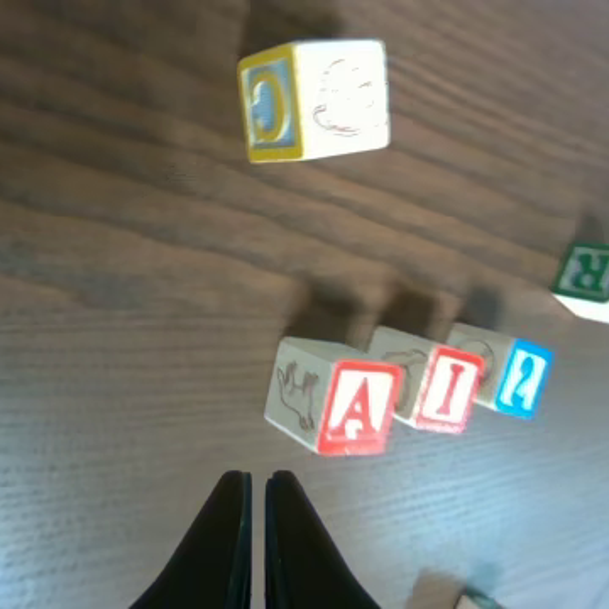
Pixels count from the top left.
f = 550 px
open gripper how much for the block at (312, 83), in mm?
around 29 mm

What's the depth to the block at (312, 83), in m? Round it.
around 0.14 m

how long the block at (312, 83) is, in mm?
around 42 mm

